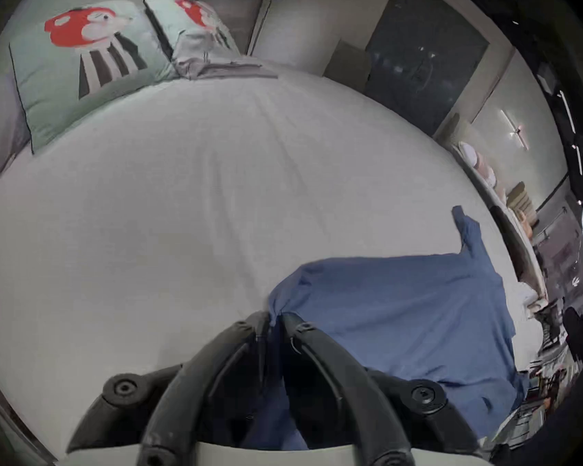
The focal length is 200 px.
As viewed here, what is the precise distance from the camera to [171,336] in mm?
105

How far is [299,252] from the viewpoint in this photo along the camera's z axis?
0.18 m

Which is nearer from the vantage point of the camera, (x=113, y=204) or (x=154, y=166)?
(x=113, y=204)

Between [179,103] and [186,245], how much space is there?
0.31 metres

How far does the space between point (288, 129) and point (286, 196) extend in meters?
0.17

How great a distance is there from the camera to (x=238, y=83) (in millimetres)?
403

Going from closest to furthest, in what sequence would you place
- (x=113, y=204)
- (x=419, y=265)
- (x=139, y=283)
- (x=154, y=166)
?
(x=139, y=283) → (x=113, y=204) → (x=154, y=166) → (x=419, y=265)

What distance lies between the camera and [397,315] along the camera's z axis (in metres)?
0.16

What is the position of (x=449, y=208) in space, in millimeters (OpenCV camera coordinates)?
(388, -58, 376)

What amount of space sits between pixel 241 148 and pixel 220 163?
0.141 ft

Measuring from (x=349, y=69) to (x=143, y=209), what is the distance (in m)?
1.96

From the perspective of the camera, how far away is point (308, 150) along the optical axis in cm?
28.1

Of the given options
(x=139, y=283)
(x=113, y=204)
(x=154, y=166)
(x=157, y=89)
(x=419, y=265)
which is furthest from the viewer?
(x=157, y=89)

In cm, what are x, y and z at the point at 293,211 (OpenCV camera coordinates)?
(0.2, -2.3, 20.1)

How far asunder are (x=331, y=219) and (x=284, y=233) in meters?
0.06

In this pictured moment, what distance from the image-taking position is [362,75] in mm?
1319

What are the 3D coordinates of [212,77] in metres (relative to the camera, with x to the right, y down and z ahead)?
(-0.210, -0.430, 0.392)

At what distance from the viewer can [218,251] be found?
0.15m

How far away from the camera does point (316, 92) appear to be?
544mm

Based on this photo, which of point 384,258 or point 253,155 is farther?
point 253,155

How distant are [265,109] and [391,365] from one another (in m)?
0.43

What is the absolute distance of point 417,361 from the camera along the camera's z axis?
0.14 m

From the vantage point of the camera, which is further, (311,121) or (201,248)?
(311,121)
